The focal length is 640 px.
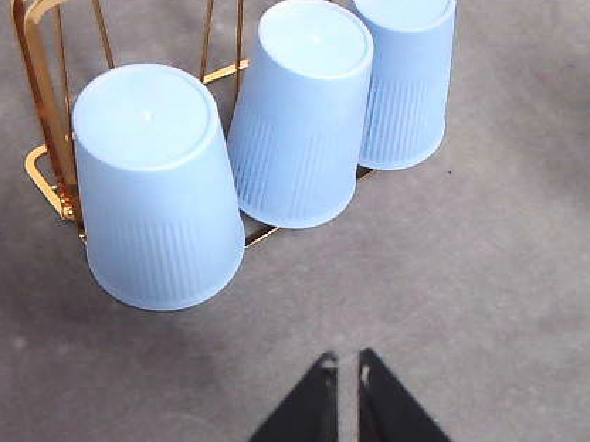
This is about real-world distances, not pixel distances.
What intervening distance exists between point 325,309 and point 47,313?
0.16 metres

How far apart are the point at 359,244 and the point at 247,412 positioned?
0.13 meters

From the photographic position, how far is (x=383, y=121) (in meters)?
0.38

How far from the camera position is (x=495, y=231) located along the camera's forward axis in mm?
456

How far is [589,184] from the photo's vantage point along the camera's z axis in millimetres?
493

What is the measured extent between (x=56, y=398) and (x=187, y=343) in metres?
0.07

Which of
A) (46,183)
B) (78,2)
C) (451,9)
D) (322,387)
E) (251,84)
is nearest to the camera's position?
(322,387)

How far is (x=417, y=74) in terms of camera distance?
0.35 metres

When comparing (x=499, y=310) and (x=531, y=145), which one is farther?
(x=531, y=145)

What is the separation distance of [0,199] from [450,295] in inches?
11.31

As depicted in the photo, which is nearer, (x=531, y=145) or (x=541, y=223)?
(x=541, y=223)

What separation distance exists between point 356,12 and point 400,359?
207 mm

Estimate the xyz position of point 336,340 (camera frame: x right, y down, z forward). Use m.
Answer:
(0.026, 0.074, 0.394)

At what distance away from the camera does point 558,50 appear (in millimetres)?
570

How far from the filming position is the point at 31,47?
277 mm

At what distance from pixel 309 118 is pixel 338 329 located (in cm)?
14.7

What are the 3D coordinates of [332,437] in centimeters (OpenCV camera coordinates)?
(0.6, 3.5, 10.5)

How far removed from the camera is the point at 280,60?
0.29m

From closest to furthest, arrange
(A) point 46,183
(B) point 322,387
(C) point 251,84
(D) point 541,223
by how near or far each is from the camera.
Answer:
1. (B) point 322,387
2. (C) point 251,84
3. (A) point 46,183
4. (D) point 541,223

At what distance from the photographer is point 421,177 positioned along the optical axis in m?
0.47

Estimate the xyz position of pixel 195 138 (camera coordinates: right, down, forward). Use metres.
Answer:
(-0.041, -0.034, 0.270)

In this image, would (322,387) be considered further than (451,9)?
No

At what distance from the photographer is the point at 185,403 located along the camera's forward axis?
1.186 ft
